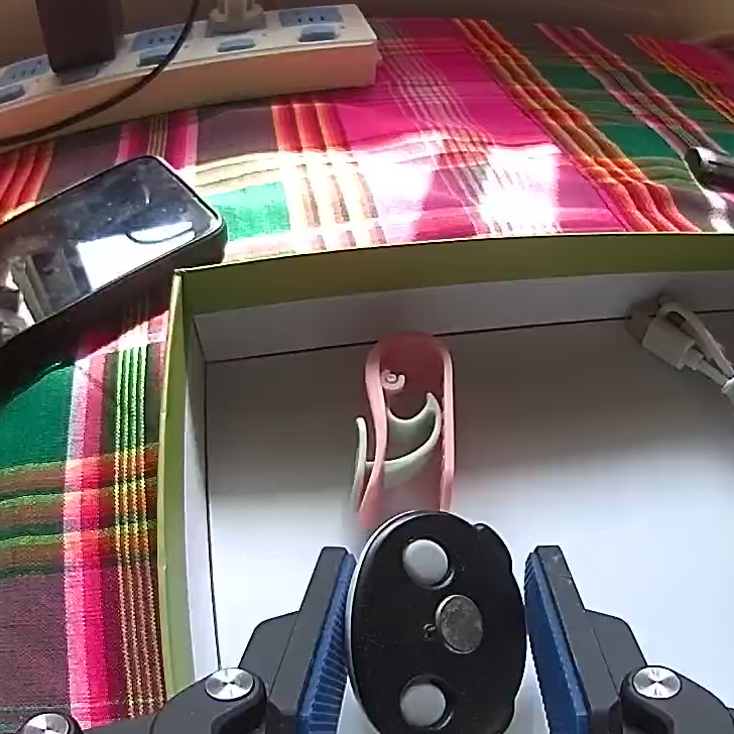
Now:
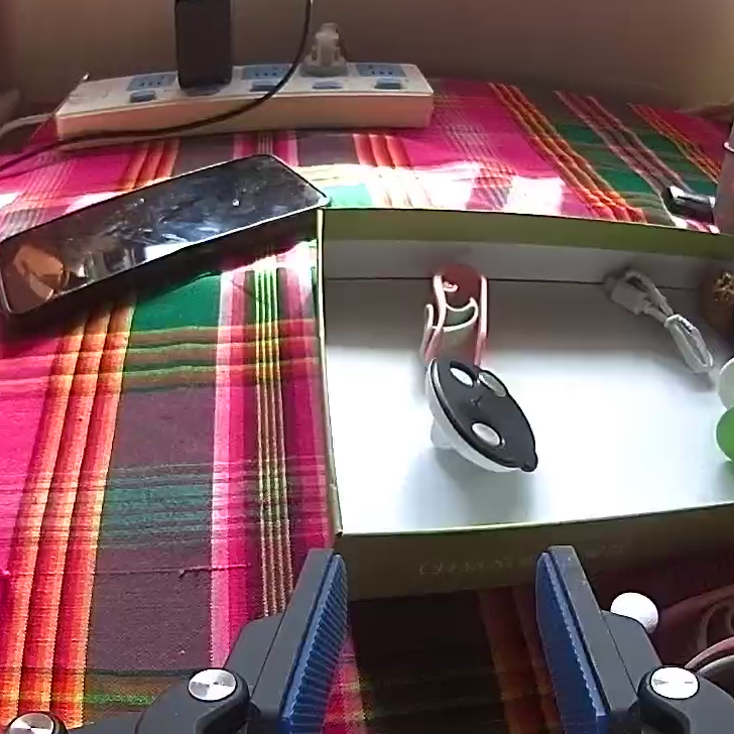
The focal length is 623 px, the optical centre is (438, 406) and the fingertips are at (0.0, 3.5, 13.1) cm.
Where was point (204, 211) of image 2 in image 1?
[61, 259]
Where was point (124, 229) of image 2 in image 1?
out of view
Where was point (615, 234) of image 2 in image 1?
[642, 249]
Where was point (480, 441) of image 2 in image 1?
[409, 726]
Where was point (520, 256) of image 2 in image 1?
[504, 296]
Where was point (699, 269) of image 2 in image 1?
out of view
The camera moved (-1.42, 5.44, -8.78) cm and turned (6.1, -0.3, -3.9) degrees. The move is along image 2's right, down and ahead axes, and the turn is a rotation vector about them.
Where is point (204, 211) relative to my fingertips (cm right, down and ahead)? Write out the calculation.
Match in image 1: (61, 259)
Lens distortion: too large to triangulate
Depth ≈ 26.9 cm
Right of the camera ≈ -11.1 cm
Down from the camera ≈ -9.2 cm
From the fingertips = (right, down, depth) - fingertips = (-11.1, -9.2, 26.9) - (0.0, 3.5, 13.1) = (-11.1, -12.7, 13.8) cm
Between the fingers? no
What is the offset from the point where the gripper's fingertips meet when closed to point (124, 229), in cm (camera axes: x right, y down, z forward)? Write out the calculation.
Match in image 1: out of view, so can't triangulate
Depth ≈ 25.4 cm
Right of the camera ≈ -14.6 cm
Down from the camera ≈ -8.2 cm
From the fingertips = (right, down, depth) - fingertips = (-14.6, -8.2, 25.4) - (0.0, 3.5, 13.1) = (-14.6, -11.7, 12.3) cm
Between the fingers? no
